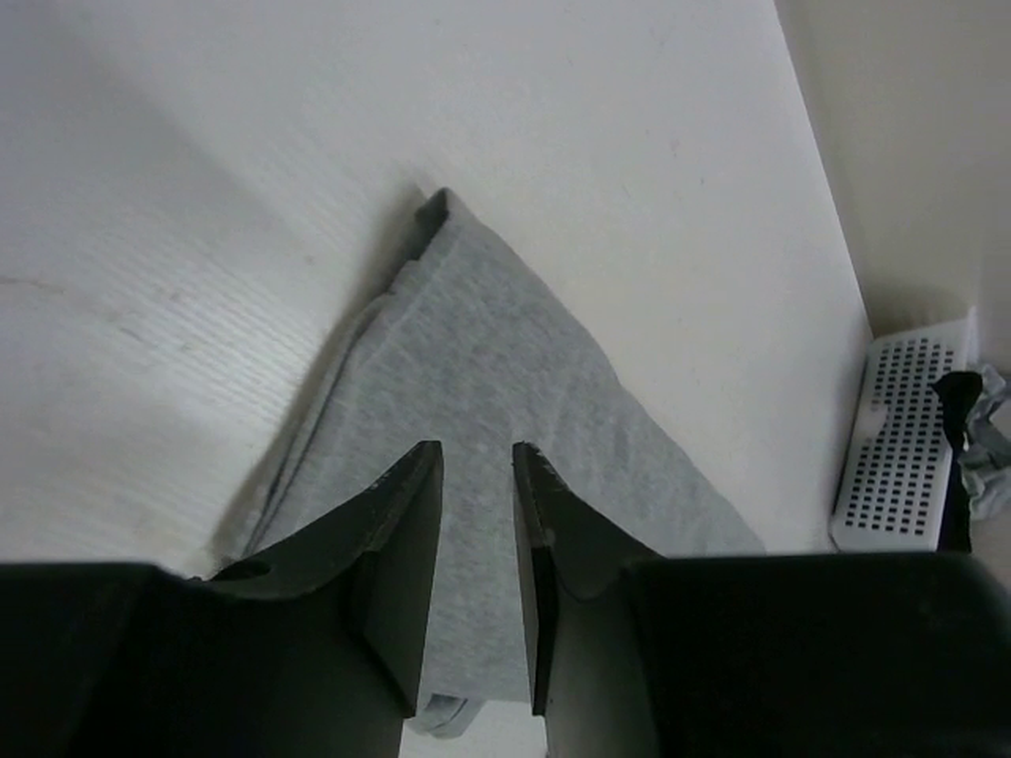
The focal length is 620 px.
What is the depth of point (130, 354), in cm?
17.1
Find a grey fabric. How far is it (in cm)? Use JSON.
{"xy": [984, 465], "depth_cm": 78.7}
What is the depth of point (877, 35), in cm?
50.5
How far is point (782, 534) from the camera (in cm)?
58.3
